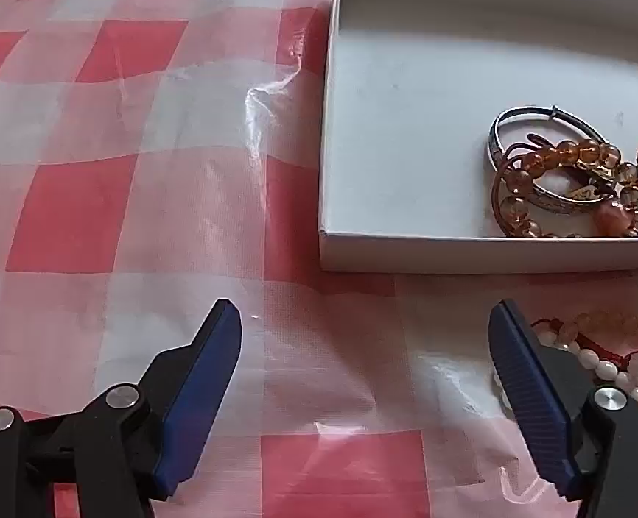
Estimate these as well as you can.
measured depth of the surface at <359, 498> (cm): 14.0
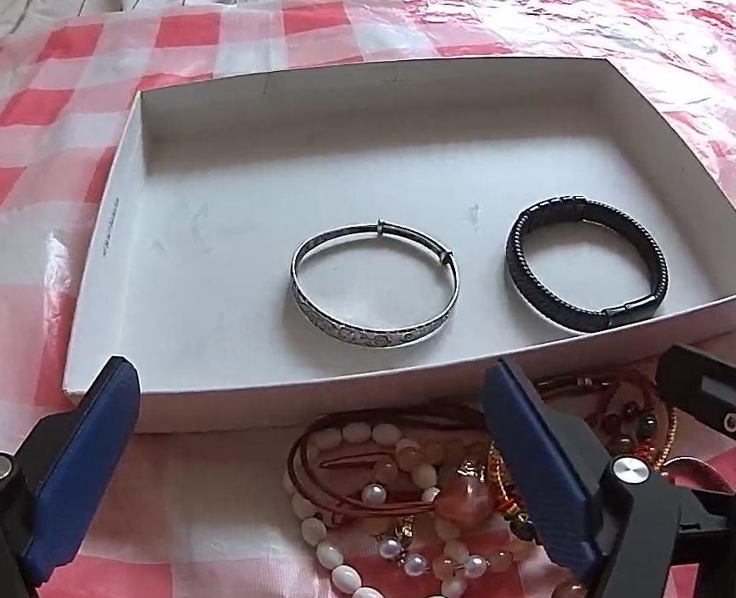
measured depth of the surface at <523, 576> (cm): 14.4
